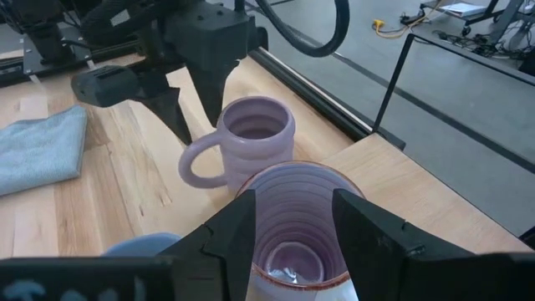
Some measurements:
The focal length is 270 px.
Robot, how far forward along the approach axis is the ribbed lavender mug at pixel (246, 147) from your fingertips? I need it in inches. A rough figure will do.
approximately 5 inches

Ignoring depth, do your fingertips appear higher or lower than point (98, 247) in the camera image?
higher

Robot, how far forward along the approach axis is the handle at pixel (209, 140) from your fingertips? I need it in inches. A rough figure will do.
approximately 6 inches

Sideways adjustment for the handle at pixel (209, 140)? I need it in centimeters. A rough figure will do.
left 6 centimeters

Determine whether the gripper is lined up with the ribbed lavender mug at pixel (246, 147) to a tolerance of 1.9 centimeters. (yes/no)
no

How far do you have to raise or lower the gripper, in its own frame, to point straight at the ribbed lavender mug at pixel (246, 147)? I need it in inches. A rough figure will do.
down 1 inch

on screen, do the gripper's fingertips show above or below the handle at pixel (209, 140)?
below

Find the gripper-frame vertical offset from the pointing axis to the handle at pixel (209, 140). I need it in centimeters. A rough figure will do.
down 2 centimeters

